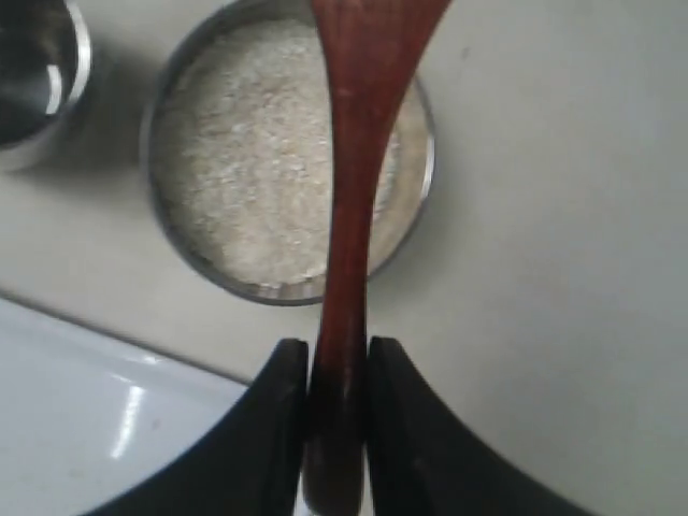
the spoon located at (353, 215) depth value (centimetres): 9.5
